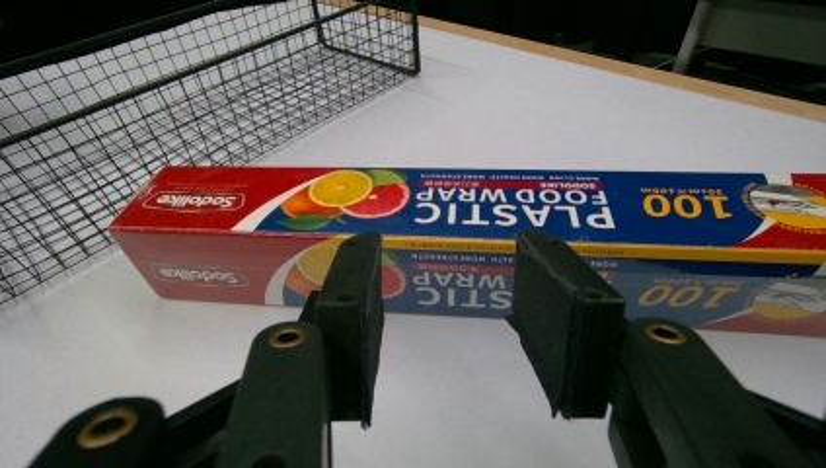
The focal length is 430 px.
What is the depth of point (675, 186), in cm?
19.2
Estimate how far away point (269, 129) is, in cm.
35.5
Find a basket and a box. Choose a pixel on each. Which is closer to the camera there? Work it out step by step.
Basket: at (271, 61), depth ≈ 46.5 cm
Box: at (228, 233), depth ≈ 18.9 cm
Comparison: 18.9 < 46.5
Closer to the camera: box
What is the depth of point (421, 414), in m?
0.181
